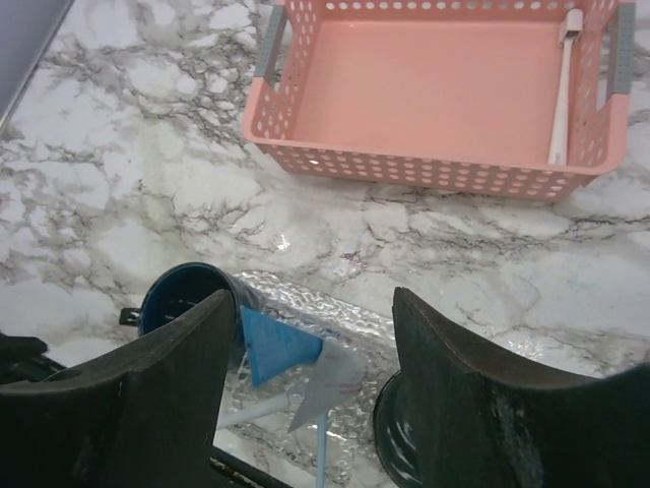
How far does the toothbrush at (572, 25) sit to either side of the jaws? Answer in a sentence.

Lining my fingers up with the toothbrush at (572, 25) takes a sideways move of 23.5cm right.

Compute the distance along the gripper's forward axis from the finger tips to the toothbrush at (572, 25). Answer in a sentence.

Moving straight along its axis, the tool tip reaches the level of the toothbrush at (572, 25) after 31.2cm.

